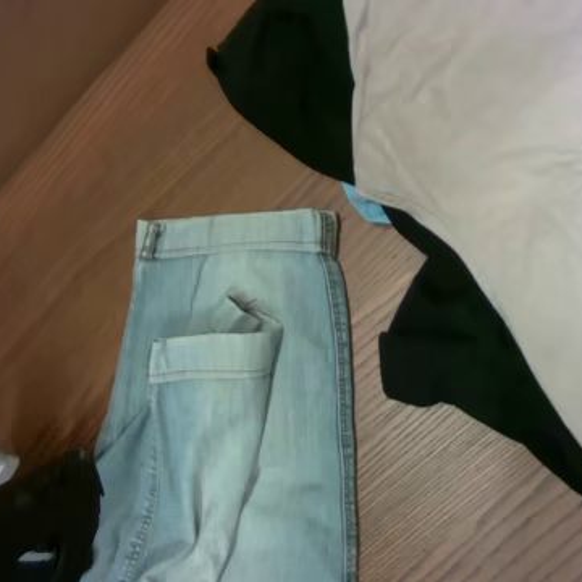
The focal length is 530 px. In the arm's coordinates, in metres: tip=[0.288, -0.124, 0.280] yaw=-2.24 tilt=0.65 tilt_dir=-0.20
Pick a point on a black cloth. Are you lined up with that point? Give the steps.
Black cloth: pixel (453, 362)
Spot straight below the gripper: (474, 396)
Error right in the picture ≈ -0.012 m
Error up in the picture ≈ 0.022 m
Picture right, in the arm's axes = (cos(yaw), sin(yaw)) = (cos(-2.24), sin(-2.24)) = (-0.620, -0.784)
Picture up, in the arm's axes = (-sin(yaw), cos(yaw)) = (0.784, -0.620)
Move = error right × picture right + error up × picture up = -0.012 × (-0.620, -0.784) + 0.022 × (0.784, -0.620) = (0.025, -0.004) m
Target = tip + move = (0.288, -0.124) + (0.025, -0.004) = (0.313, -0.128) m
Distance to move = √(0.025² + (-0.004)²) = 0.025 m
Lined up (within 0.02 m)? 0.025 ≥ 0.02, so no
